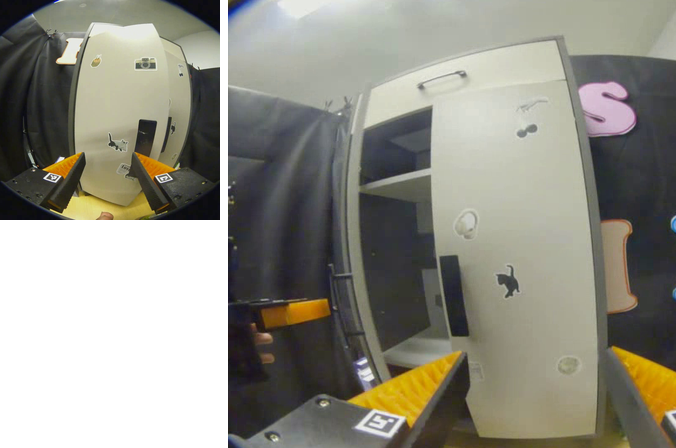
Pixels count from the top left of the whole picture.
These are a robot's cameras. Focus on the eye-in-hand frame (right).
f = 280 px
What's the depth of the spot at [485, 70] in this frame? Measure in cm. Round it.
48 centimetres

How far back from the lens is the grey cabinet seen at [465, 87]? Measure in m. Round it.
0.50 metres

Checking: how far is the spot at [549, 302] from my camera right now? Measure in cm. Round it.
36 centimetres

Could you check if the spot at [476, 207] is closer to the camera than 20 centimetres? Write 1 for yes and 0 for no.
0

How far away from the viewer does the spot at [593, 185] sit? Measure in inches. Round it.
14 inches

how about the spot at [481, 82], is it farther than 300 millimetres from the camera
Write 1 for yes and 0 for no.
1

